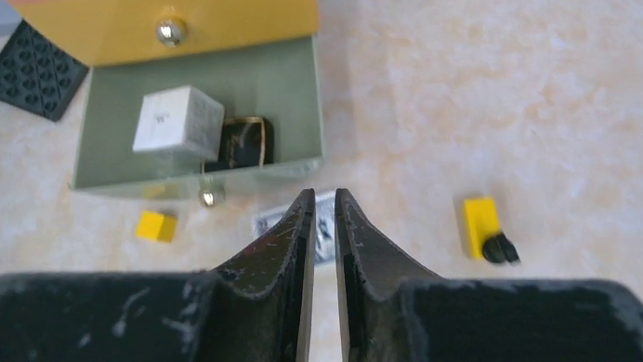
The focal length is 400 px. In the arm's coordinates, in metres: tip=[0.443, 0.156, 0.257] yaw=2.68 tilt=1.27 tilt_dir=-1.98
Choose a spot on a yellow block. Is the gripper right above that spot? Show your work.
Yellow block: at (157, 224)
Spot straight below the gripper: (377, 263)
Offset right in the image: about -0.207 m
Offset up in the image: about 0.036 m
Image right, in the arm's axes = (cos(yaw), sin(yaw)) = (cos(2.68), sin(2.68)) = (-0.895, 0.445)
Image up, in the arm's axes = (-sin(yaw), cos(yaw)) = (-0.445, -0.895)
Move = offset right * image right + offset up * image up = -0.207 * (-0.895, 0.445) + 0.036 * (-0.445, -0.895) = (0.169, -0.124) m
Goal = tip + move = (0.443, 0.156) + (0.169, -0.124) = (0.612, 0.032) m
Length of the move = sqrt(0.169^2 + (-0.124)^2) = 0.210 m
Lined up (within 0.02 m)? 0.210 >= 0.02, so no
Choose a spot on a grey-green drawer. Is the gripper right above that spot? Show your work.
Grey-green drawer: at (258, 78)
Spot straight below the gripper: (377, 263)
Offset right in the image: about -0.114 m
Offset up in the image: about 0.184 m
Image right, in the arm's axes = (cos(yaw), sin(yaw)) = (cos(2.68), sin(2.68)) = (-0.895, 0.445)
Image up, in the arm's axes = (-sin(yaw), cos(yaw)) = (-0.445, -0.895)
Move = offset right * image right + offset up * image up = -0.114 * (-0.895, 0.445) + 0.184 * (-0.445, -0.895) = (0.020, -0.215) m
Goal = tip + move = (0.443, 0.156) + (0.020, -0.215) = (0.463, -0.059) m
Length of the move = sqrt(0.020^2 + (-0.215)^2) = 0.216 m
Lined up (within 0.02 m)? 0.216 >= 0.02, so no
